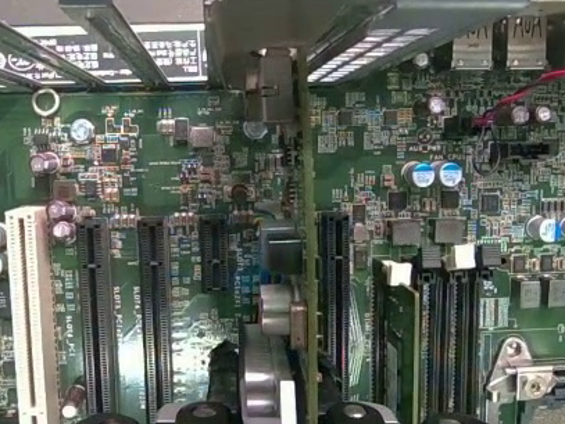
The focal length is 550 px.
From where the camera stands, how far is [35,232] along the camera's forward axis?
0.168 meters

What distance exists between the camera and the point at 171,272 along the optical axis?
186 millimetres

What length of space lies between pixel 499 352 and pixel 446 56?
0.354 ft

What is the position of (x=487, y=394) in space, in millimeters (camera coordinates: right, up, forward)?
(74, -66, 205)

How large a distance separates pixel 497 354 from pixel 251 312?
9.1cm

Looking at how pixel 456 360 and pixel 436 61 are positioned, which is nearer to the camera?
pixel 436 61

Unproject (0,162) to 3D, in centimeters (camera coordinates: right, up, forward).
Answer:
(-9.4, 1.6, 17.5)

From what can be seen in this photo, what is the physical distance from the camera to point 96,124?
0.178 metres

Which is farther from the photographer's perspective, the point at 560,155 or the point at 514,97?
the point at 560,155

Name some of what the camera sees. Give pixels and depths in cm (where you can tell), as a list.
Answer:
- gpu (307, 277)
- motherboard (464, 205): 19.7 cm

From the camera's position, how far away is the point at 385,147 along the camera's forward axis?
191mm

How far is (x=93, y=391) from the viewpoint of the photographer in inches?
7.28

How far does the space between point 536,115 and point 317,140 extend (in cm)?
7.2

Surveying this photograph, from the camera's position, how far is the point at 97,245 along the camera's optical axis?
178 millimetres

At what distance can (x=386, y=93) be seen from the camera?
18.9cm

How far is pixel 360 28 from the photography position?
9.1 centimetres

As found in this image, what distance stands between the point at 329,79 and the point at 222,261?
6.9cm
